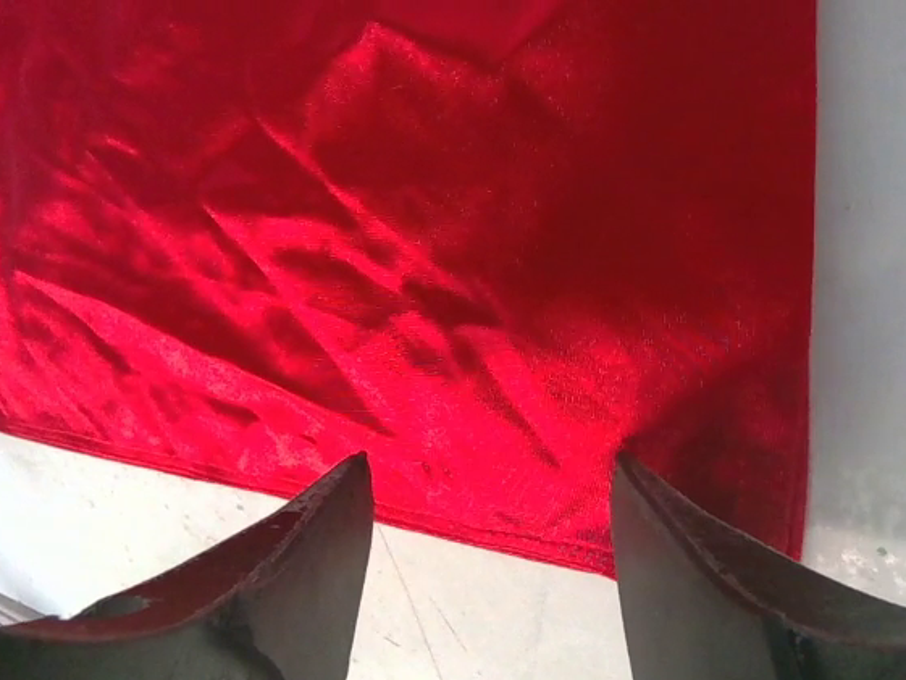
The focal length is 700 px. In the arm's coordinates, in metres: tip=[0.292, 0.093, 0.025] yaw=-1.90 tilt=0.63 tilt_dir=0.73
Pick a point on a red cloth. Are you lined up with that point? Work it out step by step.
Red cloth: pixel (252, 238)
Where the gripper would land if it went straight down: (527, 429)
Error right in the picture ~ -0.081 m
Error up in the picture ~ 0.029 m
Picture right, in the arm's axes = (cos(yaw), sin(yaw)) = (cos(-1.90), sin(-1.90)) = (-0.323, -0.946)
Picture up, in the arm's axes = (-sin(yaw), cos(yaw)) = (0.946, -0.323)
Move = error right * picture right + error up * picture up = -0.081 * (-0.323, -0.946) + 0.029 * (0.946, -0.323) = (0.054, 0.067) m
Goal = tip + move = (0.292, 0.093) + (0.054, 0.067) = (0.346, 0.160) m
Length of the move = sqrt(0.054**2 + 0.067**2) = 0.086 m
Lined up (within 0.02 m)? 0.086 >= 0.02, so no
